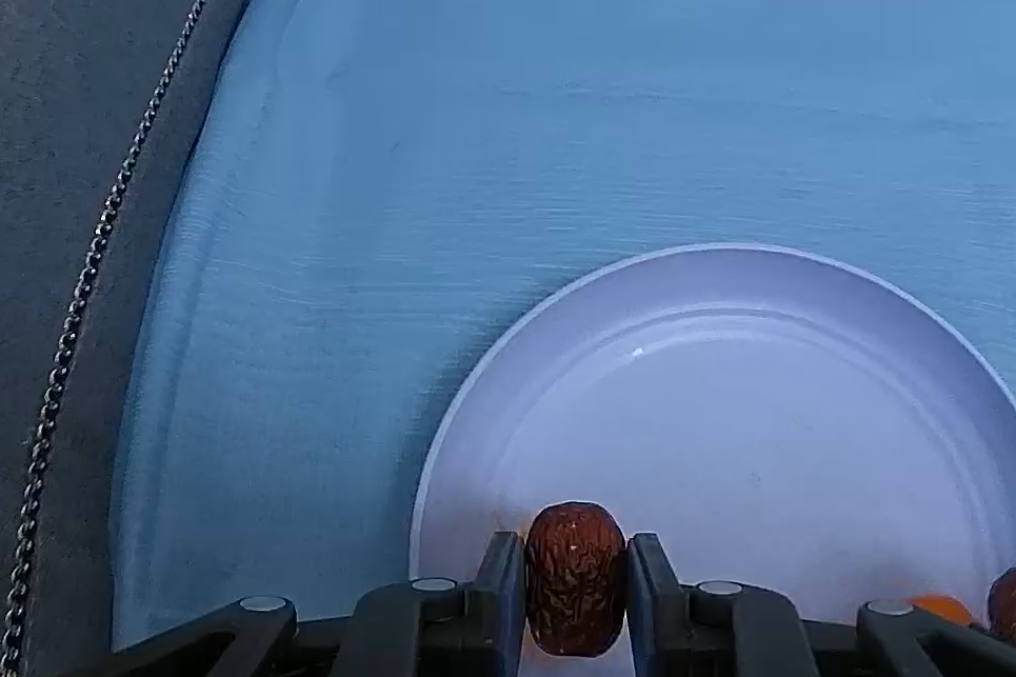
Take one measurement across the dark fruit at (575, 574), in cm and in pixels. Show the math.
Physical size ≈ 3.0 cm
Edge pixels: (575, 502), (575, 656)
Apparent size = 656 − 502 = 154 px
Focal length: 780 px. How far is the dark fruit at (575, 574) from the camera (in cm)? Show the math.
Distance = focal length × physical size / apparent size = 780 × 3.0 / 154 = 15.2 cm
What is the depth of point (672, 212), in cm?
29.4
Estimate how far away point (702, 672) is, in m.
0.097
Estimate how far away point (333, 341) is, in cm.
25.7
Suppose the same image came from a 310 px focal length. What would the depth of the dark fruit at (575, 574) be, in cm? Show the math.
Distance = focal length × physical size / apparent size = 310 × 3.0 / 154 = 6.0 cm
